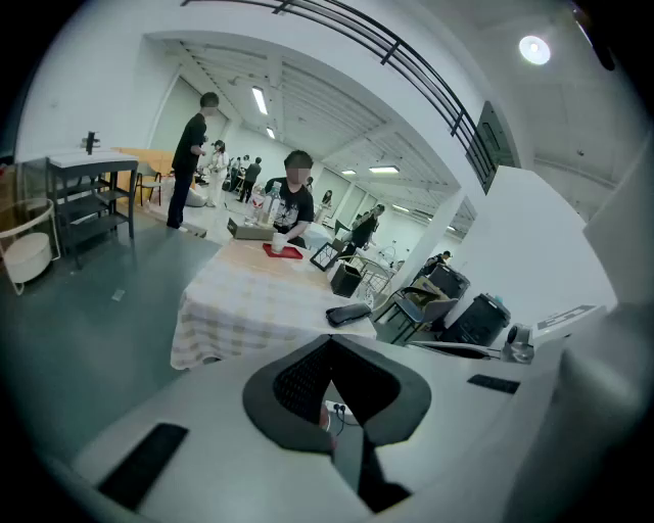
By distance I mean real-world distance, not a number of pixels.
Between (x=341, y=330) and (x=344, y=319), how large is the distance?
41mm

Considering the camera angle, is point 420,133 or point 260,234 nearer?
point 260,234

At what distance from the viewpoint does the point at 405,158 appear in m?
2.759

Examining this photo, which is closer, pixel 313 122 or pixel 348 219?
pixel 313 122

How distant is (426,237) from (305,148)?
461.2 centimetres

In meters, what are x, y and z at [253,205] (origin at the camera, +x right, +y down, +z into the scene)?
(-0.349, -0.260, 0.663)

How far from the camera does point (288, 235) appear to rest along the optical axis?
1.226m

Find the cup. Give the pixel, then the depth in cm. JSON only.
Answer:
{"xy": [278, 241], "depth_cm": 68.3}

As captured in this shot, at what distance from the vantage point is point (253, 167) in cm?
383.8

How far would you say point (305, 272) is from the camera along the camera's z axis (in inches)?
27.48

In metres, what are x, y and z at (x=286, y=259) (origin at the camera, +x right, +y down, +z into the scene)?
(-0.198, -0.004, 0.720)

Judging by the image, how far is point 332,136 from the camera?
3.325 meters

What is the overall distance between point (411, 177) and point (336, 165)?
2.324 metres

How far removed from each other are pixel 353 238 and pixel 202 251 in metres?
2.285

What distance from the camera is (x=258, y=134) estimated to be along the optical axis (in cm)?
395.3

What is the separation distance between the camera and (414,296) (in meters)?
1.935

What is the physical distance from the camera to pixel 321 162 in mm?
4539

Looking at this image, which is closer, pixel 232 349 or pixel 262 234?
pixel 232 349
